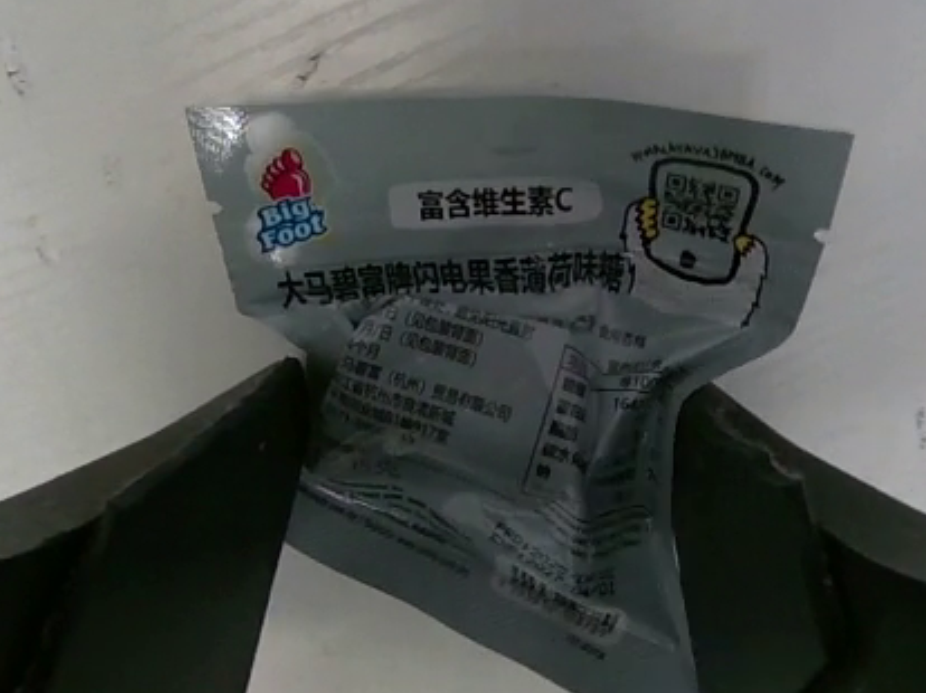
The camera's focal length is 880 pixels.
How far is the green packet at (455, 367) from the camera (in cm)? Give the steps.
Actual size ≈ 8.0 cm
Opposite edges: (394, 595), (529, 96)
Size in pixels = √((529 − 394)² + (595 − 96)²) = 517 px
Distance from the camera = focal length × actual size / size in pixels = 880 × 8.0 / 517 = 13.6 cm
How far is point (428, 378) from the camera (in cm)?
13.0
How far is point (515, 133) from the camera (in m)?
0.132
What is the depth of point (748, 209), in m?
0.130
